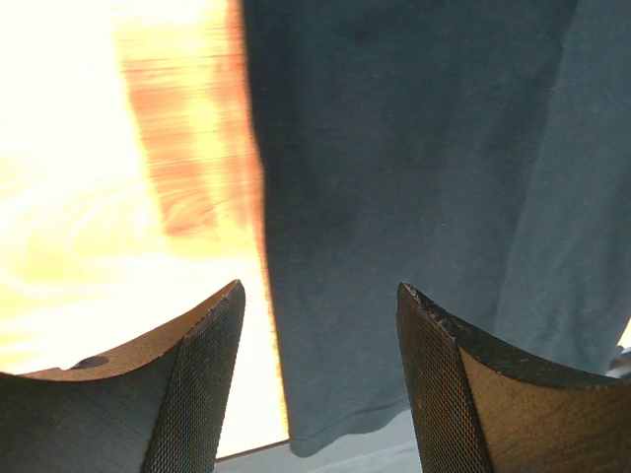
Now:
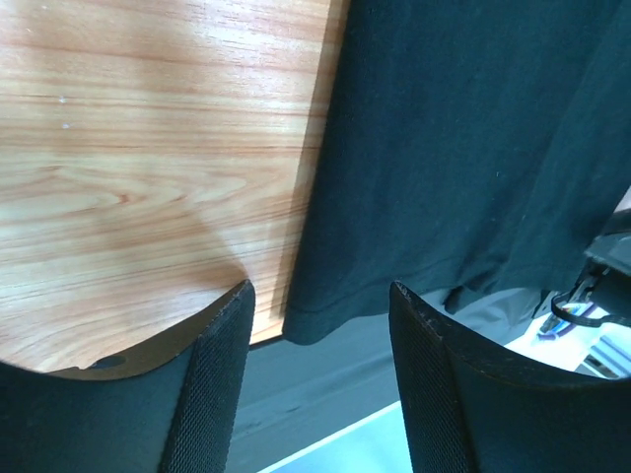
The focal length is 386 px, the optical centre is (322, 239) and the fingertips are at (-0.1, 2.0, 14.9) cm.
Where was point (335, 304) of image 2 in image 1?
[320, 432]
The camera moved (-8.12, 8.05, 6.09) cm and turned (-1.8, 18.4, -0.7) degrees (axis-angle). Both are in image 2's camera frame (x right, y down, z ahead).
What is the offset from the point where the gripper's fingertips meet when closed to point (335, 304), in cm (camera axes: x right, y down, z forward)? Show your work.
In image 1: (320, 432)
Lens distortion: small
With the camera's turn undone = (320, 432) rotated by (1.8, -18.4, 0.7) degrees = (190, 426)
Parallax in x = 190 − 335 = -145 px
Pixels from centre = 190 − 322 = -132 px
Depth = (focal length × move right − pixels from centre × move ahead) / parallax = (386 × (-8.12) − (-132) × 6.09) / (-145) = (-3134.32 − (-803.88)) / (-145) = -2330.44 / (-145) = 16.1 cm
Right of the camera = (x − centre x) × depth / focal length = (335 − 322) × 16.1 / 386 = 0.5 cm
Down from the camera = (y − centre y) × depth / focal length = (304 − 239) × 16.1 / 386 = 2.7 cm
Offset = (right, down, depth) − fingertips = (0.5, 2.7, 16.1) − (-0.1, 2.0, 14.9) = (0.6, 0.7, 1.2) cm
Between the fingers? maybe
